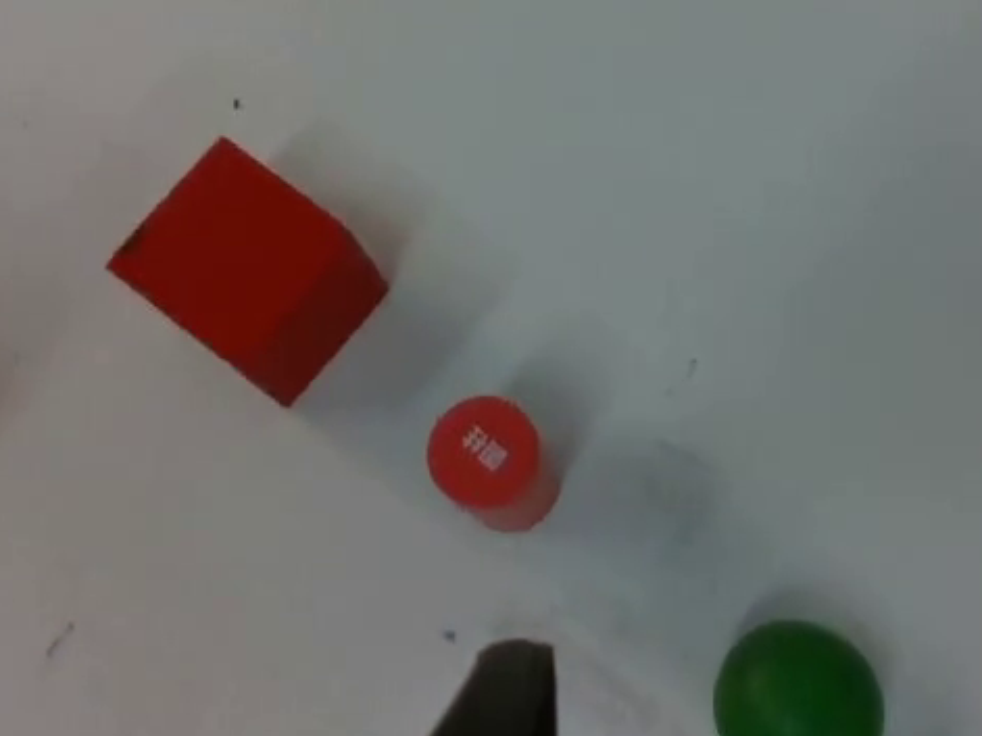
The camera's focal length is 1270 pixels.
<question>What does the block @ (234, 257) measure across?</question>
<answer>about 6.4 cm</answer>
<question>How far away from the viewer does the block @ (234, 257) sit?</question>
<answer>about 34.2 cm</answer>
